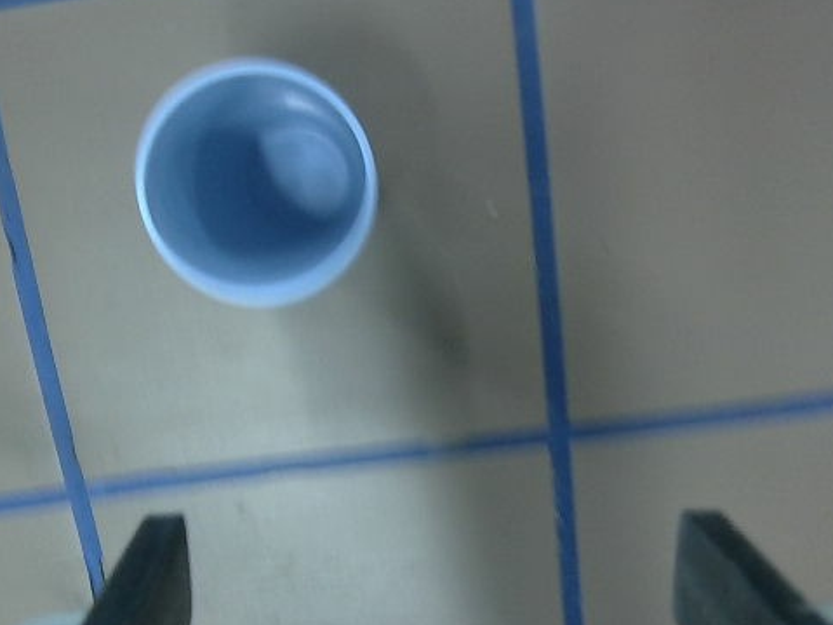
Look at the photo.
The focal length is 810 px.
Q: How far do I need to slide sideways to line up with the cup? (in inches) Round it. Tell me briefly.
A: Roughly 3 inches left.
Q: How far should the fingers shift up or down, in the wrist frame, to be in line with the cup? (in inches) Round it. Tell me briefly.
A: Go 3 inches up.
Q: If we only count the gripper's forward direction, how far is the cup from the fingertips? (in inches) Round it. Tell me briefly.
A: About 9 inches along the axis.
